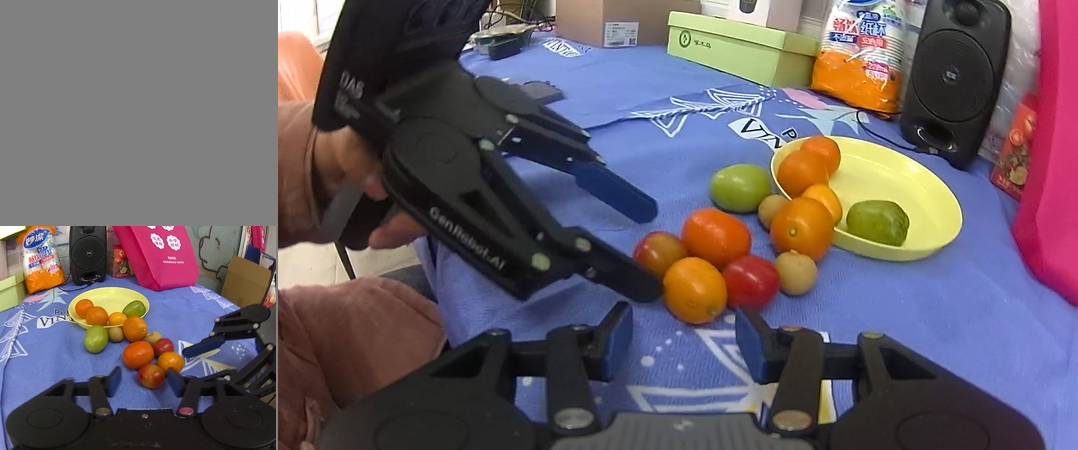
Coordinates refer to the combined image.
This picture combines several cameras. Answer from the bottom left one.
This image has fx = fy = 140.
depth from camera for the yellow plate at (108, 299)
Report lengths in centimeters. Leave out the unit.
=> 35.7
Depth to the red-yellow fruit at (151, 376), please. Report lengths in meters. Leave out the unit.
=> 0.154
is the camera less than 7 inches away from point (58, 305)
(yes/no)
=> No.
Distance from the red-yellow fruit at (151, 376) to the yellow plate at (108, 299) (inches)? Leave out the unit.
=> 10.4
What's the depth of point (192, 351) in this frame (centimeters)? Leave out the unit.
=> 18.2
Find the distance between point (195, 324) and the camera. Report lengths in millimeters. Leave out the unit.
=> 294
